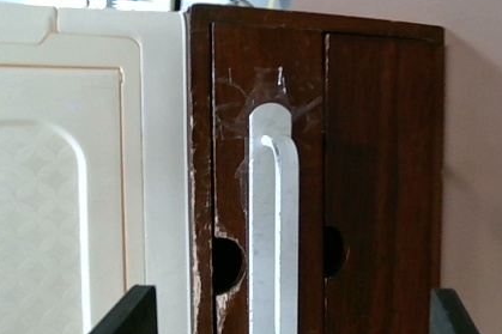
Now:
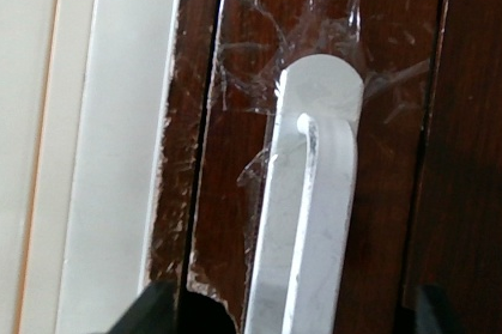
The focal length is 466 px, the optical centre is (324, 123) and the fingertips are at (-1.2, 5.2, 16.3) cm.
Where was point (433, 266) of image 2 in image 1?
[338, 202]
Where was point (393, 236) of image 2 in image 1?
[316, 190]
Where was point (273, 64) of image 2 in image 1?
[244, 111]
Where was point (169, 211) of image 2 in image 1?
[201, 197]
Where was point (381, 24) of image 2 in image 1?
[295, 81]
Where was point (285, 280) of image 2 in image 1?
[269, 219]
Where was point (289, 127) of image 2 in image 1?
[257, 143]
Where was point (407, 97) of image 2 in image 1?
[313, 117]
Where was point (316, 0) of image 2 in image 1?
[261, 74]
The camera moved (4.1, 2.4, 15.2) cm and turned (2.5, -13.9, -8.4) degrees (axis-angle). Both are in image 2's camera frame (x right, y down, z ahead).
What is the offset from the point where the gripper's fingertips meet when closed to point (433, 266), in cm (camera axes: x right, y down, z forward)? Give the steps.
Match in image 1: (338, 202)
Lens distortion: small, but there's too little parallax to triangulate reliably
Depth by eye ≈ 18.4 cm
Right of the camera = (x − centre x) × depth ÷ focal length = (433 − 324) × 18.4 ÷ 466 = 4.3 cm
Down from the camera = (y − centre y) × depth ÷ focal length = (266 − 123) × 18.4 ÷ 466 = 5.6 cm
From the fingertips = (right, down, depth) − fingertips = (4.3, 5.6, 18.4) − (-1.2, 5.2, 16.3) = (5.5, 0.4, 2.1) cm
If I closed now, would that point be between the fingertips? no
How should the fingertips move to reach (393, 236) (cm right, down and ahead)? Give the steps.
Match in image 1: (316, 190)
Lens distortion: small
With the camera's turn undone = (316, 190) rotated by (-2.5, 13.9, 8.4) degrees = (419, 219)
Parallax in x = 419 − 393 = 26 px
Pixels from centre = 419 − 324 = 95 px
Depth = (focal length × move right − pixels from centre × move ahead) ÷ parallax = (466 × 4.1 − 95 × 15.2) ÷ 26 = (1910.6 − 1444) ÷ 26 = 466.6 ÷ 26 = 17.9 cm
Right of the camera = (x − centre x) × depth ÷ focal length = (393 − 324) × 17.9 ÷ 466 = 2.7 cm
Down from the camera = (y − centre y) × depth ÷ focal length = (236 − 123) × 17.9 ÷ 466 = 4.3 cm
From the fingertips = (right, down, depth) − fingertips = (2.7, 4.3, 17.9) − (-1.2, 5.2, 16.3) = (3.9, -0.9, 1.6) cm
If I closed now, would that point be between the fingertips? no
